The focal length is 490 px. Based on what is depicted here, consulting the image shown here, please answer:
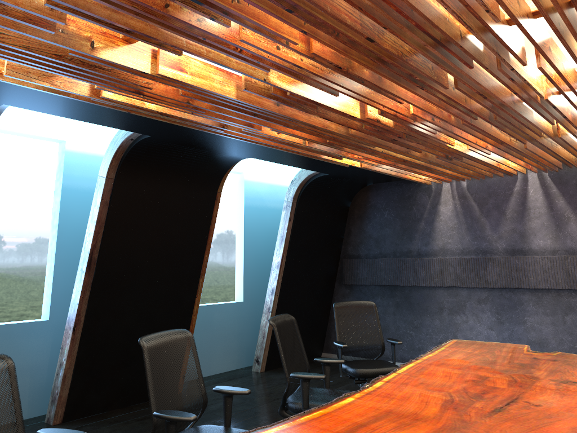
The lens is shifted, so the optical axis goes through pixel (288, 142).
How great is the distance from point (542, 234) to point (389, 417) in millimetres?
5221

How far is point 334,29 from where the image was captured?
265 cm

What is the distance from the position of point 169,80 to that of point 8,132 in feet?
12.3

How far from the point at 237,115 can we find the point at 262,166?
5.18m

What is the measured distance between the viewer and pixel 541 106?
13.2 ft

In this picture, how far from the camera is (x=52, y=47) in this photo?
2.99 metres

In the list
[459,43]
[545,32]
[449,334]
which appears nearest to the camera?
[459,43]

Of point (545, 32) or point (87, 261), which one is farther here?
point (87, 261)

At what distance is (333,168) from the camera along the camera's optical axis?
7312 millimetres

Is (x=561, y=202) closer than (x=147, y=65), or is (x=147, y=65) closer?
(x=147, y=65)

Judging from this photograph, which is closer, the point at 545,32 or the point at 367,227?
the point at 545,32

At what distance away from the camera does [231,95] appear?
373cm

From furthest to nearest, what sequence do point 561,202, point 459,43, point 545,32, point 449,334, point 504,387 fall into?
1. point 449,334
2. point 561,202
3. point 504,387
4. point 545,32
5. point 459,43

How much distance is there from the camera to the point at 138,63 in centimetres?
321

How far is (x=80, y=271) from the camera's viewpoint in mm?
5558

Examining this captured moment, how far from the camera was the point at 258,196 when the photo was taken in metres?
9.16

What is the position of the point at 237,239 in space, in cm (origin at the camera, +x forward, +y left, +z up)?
(879, 91, -173)

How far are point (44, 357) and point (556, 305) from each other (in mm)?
6677

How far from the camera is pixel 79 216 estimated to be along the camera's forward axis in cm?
647

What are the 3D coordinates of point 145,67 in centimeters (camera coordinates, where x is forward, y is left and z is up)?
(324, 94, 49)

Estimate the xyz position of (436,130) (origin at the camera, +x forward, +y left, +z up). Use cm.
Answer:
(477, -143, 11)

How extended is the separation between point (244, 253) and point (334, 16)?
22.1 ft

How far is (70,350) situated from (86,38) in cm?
402
